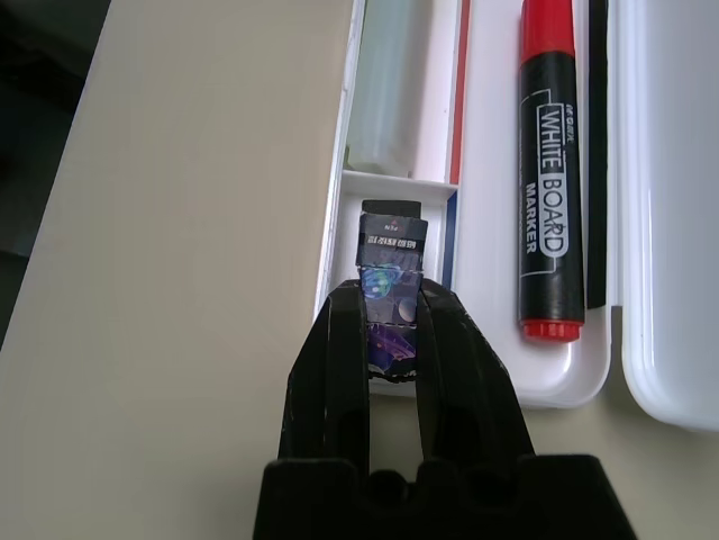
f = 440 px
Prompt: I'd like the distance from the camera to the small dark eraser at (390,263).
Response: about 4 inches

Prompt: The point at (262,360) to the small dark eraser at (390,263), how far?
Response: about 2 inches

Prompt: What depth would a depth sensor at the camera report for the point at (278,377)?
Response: about 5 inches

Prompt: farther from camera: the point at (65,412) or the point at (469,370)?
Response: the point at (65,412)

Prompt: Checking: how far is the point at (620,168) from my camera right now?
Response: about 5 inches

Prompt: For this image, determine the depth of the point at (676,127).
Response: about 5 inches

